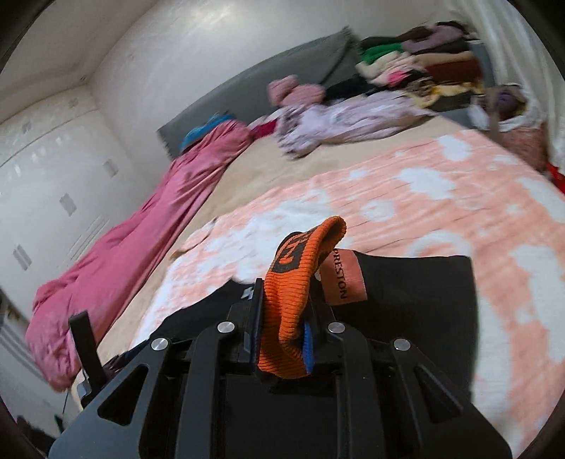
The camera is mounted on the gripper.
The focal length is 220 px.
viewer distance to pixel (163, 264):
671 mm
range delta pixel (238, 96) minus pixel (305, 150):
887 mm
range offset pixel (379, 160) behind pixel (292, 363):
407 mm
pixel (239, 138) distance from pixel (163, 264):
1111 mm
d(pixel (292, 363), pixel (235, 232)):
487 mm
